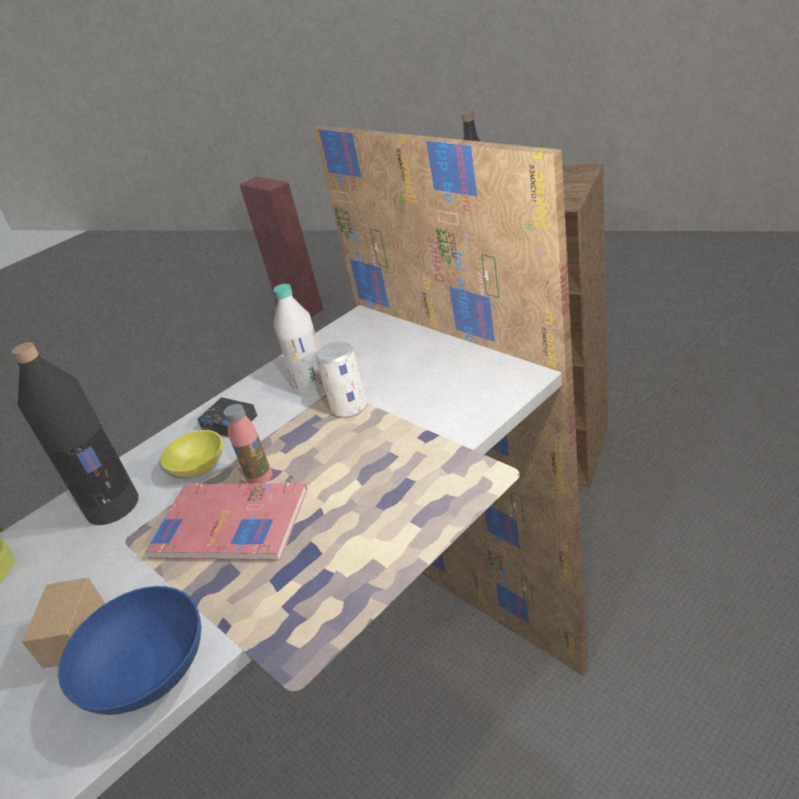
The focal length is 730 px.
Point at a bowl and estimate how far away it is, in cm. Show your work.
Position in the image: (192, 454)
Opposite edges: (165, 468), (221, 440)
Apparent size = √((221 - 165)² + (468 - 440)²) = 63 px
Actual size ≈ 10.4 cm
Distance from the camera = focal length × actual size / apparent size = 730 × 10.4 / 63 = 120.5 cm
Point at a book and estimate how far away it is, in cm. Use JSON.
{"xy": [229, 522], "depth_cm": 109.3}
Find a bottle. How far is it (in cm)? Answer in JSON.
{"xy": [247, 445], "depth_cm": 112.7}
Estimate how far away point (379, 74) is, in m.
3.729
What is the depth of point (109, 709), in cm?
82.0
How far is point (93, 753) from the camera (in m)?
0.839
